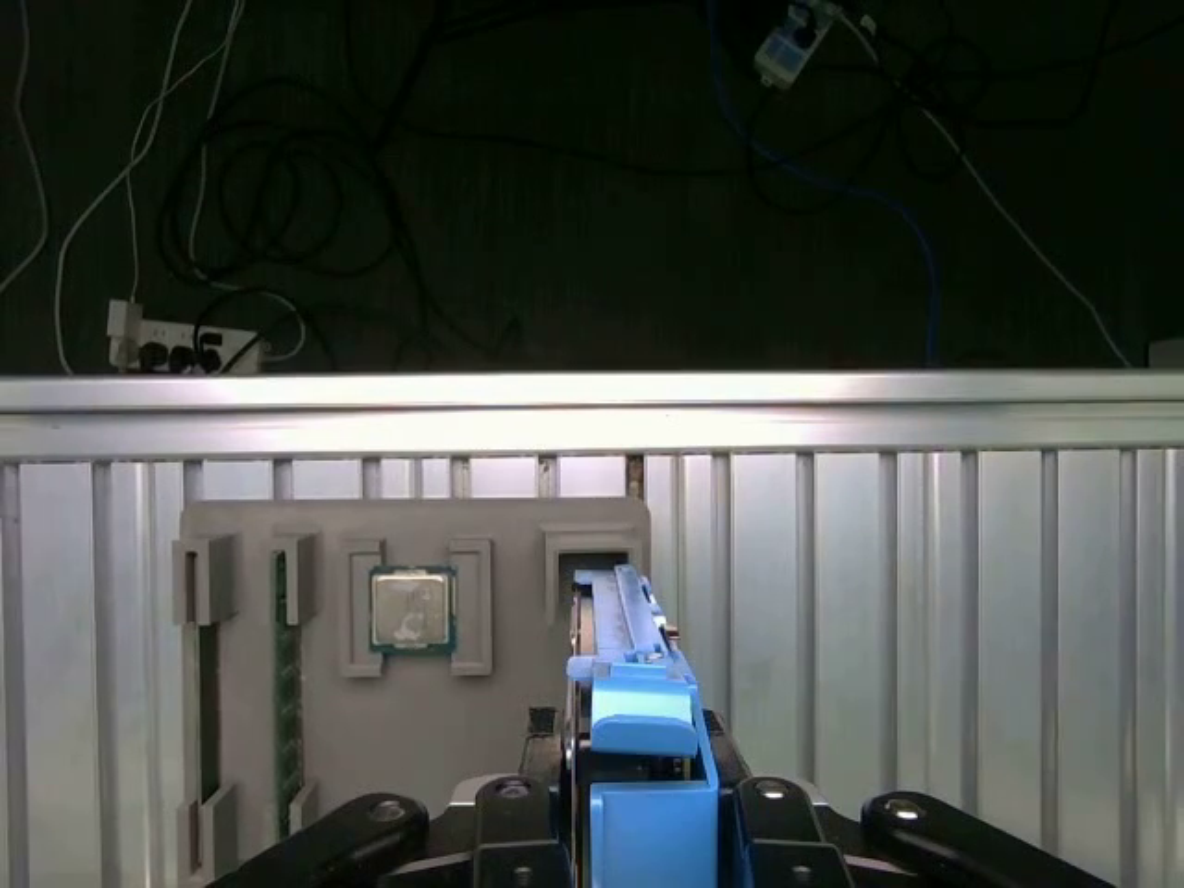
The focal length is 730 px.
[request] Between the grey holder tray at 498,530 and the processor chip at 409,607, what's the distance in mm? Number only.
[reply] 50
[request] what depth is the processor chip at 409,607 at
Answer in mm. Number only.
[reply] 309
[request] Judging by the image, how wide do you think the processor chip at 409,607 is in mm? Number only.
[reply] 36
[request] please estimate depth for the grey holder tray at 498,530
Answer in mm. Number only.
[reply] 322
